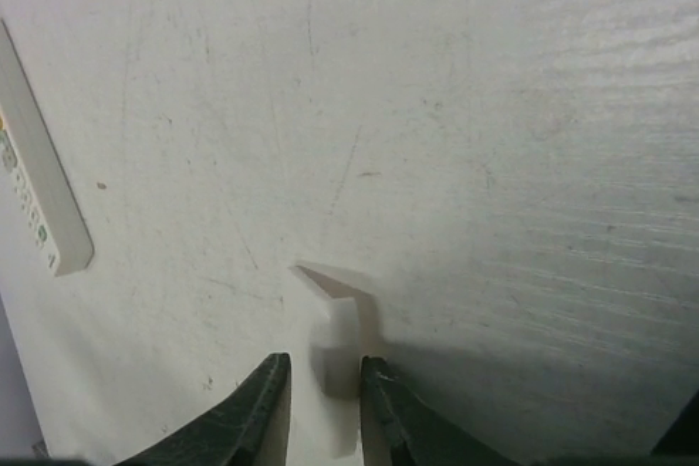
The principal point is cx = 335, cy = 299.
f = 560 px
Q: Relative to the point where the closed fingertips meet, find the position of the remote control along the camera axes x right, y forward, z up. Give the answer in inches.
A: (-6.4, 6.0, 3.7)
